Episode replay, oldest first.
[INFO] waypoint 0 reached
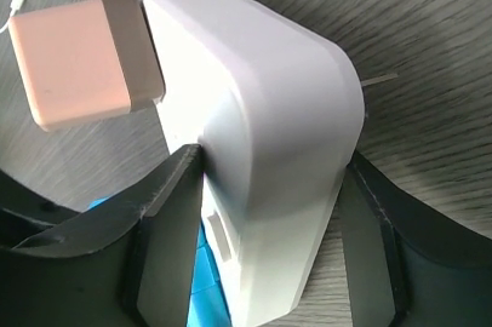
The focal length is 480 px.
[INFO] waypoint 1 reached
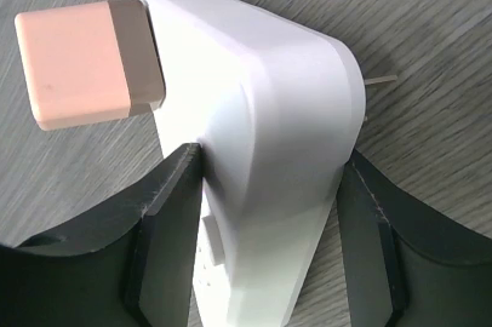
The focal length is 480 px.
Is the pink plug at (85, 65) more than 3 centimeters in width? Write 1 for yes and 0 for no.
1
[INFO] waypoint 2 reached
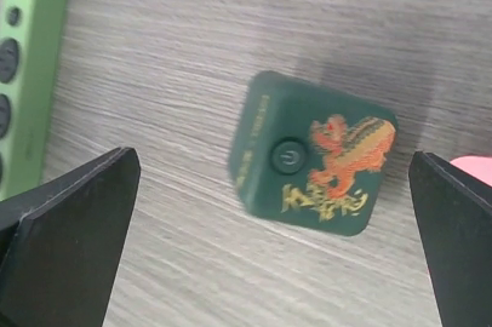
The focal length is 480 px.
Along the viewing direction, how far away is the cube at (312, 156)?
18.2 centimeters.
